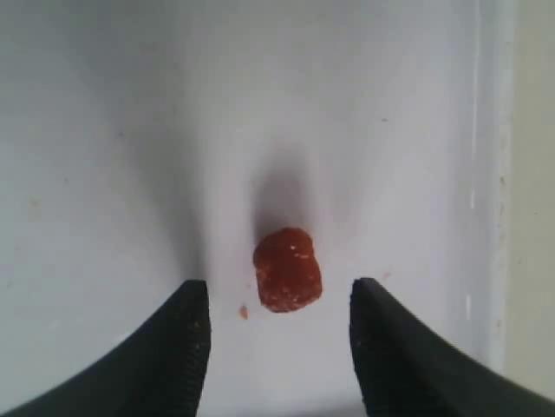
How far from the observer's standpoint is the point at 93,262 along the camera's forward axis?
12.6cm

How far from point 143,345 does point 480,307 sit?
0.122 metres

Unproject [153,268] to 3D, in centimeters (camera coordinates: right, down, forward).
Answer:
(-3.7, 2.3, 13.0)

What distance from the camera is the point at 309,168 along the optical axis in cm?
13.9

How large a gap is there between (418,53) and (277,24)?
4.9 cm

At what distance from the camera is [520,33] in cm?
15.5

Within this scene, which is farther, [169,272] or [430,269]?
[430,269]

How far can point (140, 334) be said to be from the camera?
87mm

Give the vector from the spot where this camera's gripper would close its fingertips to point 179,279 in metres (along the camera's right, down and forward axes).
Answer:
(-0.031, -0.007, 0.012)

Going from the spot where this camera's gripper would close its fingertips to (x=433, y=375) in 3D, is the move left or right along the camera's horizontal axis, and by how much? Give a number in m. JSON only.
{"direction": "right", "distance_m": 0.024}

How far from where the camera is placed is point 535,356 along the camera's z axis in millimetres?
170

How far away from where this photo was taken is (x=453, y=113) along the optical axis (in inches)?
5.85

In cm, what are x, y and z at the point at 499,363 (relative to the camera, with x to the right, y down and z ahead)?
(8.6, 6.6, 16.6)

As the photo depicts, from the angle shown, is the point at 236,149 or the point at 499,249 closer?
the point at 236,149

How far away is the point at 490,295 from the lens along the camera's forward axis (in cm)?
15.3

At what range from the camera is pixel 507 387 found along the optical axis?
0.068m

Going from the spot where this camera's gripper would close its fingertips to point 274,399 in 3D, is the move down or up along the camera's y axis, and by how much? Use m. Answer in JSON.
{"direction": "down", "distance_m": 0.035}

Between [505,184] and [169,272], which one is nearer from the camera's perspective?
[169,272]

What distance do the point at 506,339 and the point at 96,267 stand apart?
15.0cm

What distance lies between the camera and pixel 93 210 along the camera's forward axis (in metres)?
0.124

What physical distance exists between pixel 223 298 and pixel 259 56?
0.250ft

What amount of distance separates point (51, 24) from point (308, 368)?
131 millimetres

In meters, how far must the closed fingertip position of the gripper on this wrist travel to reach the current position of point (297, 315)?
0.024

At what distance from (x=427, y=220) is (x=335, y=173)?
0.127 ft

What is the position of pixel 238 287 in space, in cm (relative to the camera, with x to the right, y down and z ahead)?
(-1.2, 3.1, 13.7)
